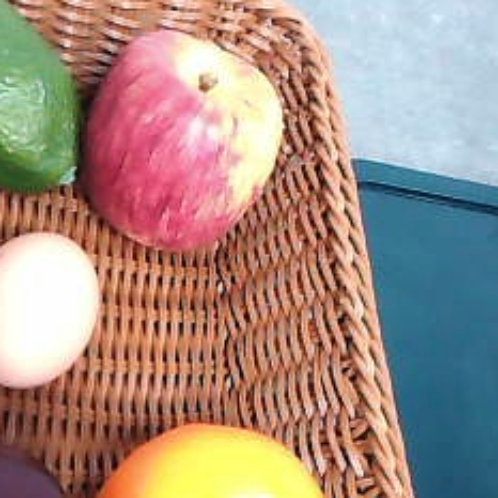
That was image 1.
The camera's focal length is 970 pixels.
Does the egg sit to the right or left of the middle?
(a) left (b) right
a
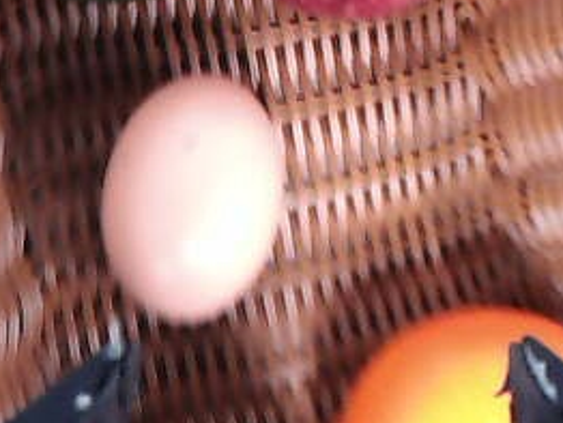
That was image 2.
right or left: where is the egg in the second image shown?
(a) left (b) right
a
